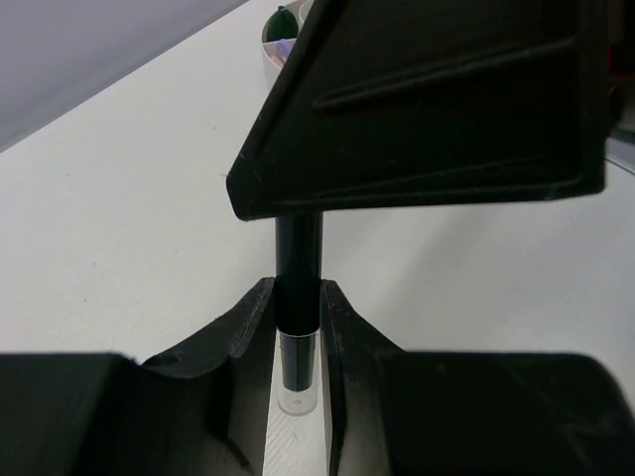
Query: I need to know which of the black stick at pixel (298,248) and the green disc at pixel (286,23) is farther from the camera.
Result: green disc
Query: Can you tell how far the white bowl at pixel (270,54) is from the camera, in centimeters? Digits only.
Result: 41.1
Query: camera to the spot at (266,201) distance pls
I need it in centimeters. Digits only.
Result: 9.9
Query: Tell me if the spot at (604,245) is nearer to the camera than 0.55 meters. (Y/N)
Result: Y.
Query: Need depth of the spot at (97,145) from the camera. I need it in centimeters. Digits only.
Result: 46.7
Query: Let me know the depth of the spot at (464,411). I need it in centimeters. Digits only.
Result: 3.1
